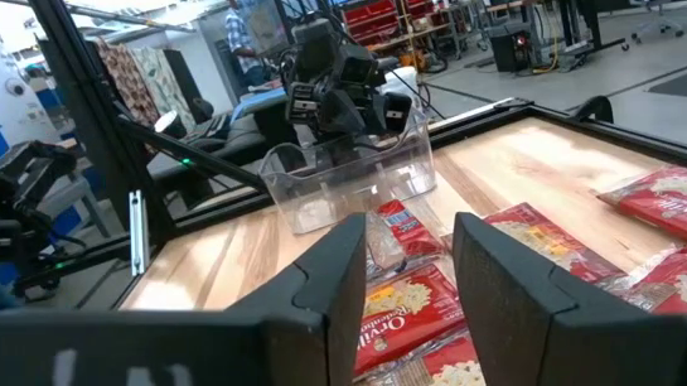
Measured at the fingertips, my distance to the tub at (x=351, y=177) is 42.4 centimetres.
